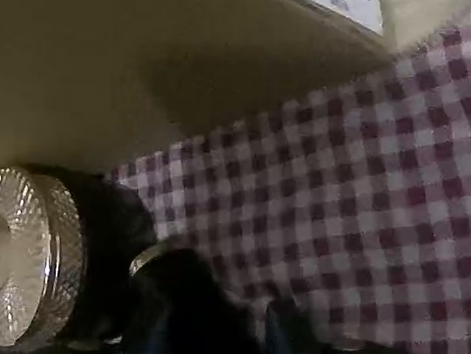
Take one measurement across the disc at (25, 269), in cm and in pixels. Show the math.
Real span ≈ 5.1 cm
Endpoints: (22, 349), (30, 171)
Span in pixels = √((30 − 22)² + (349 − 171)²) = 178 px
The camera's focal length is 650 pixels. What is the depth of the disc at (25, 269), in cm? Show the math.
Distance = focal length × real span / span in pixels = 650 × 5.1 / 178 = 18.6 cm
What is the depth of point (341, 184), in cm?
15.4
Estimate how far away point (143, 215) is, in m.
0.197
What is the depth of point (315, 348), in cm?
10.5
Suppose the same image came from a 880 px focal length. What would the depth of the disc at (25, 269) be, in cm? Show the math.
Distance = focal length × real span / span in pixels = 880 × 5.1 / 178 = 25.2 cm
